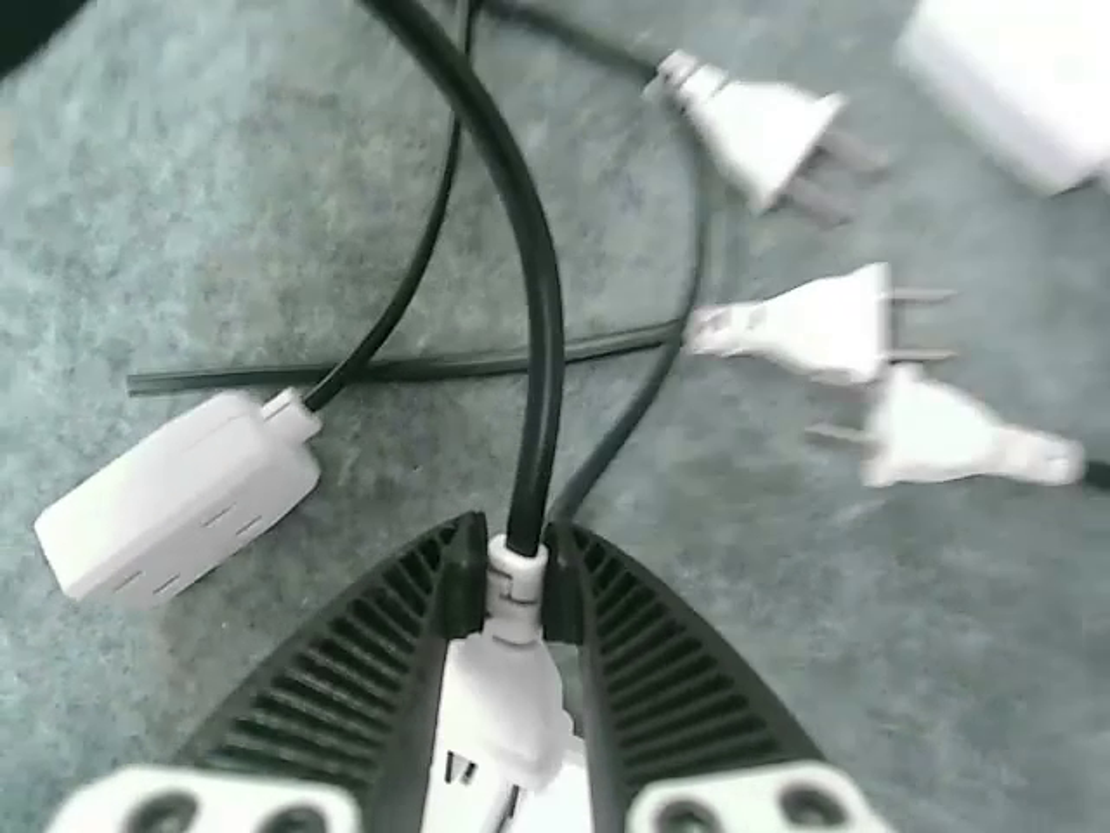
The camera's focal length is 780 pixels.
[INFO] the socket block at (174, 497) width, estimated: 32 millimeters
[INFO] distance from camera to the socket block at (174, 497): 155 millimeters
